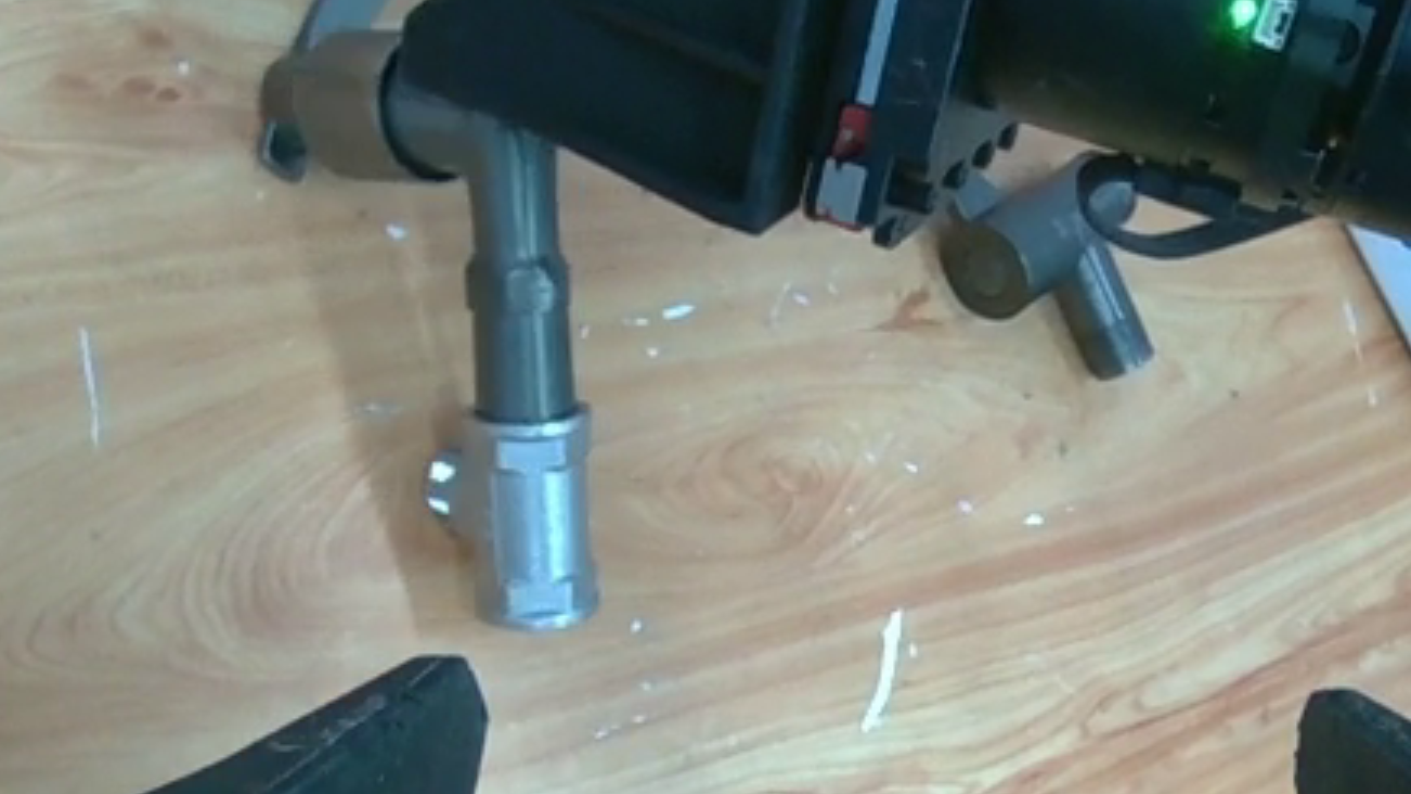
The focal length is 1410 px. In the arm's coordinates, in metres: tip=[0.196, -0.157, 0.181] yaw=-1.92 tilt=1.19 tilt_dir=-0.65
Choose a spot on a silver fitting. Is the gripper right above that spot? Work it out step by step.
Silver fitting: at (505, 483)
Where the gripper would land: (370, 757)
Offset right in the image: about 0.011 m
Offset up in the image: about 0.053 m
Image right, in the arm's axes = (cos(yaw), sin(yaw)) = (cos(-1.92), sin(-1.92)) = (-0.342, -0.940)
Image up, in the arm's axes = (-sin(yaw), cos(yaw)) = (0.940, -0.342)
Move = offset right * image right + offset up * image up = 0.011 * (-0.342, -0.940) + 0.053 * (0.940, -0.342) = (0.046, -0.028) m
Target = tip + move = (0.196, -0.157) + (0.046, -0.028) = (0.242, -0.185) m
Distance to move = sqrt(0.046^2 + (-0.028)^2) = 0.054 m
Lined up (within 0.02 m)? 0.054 >= 0.02, so no
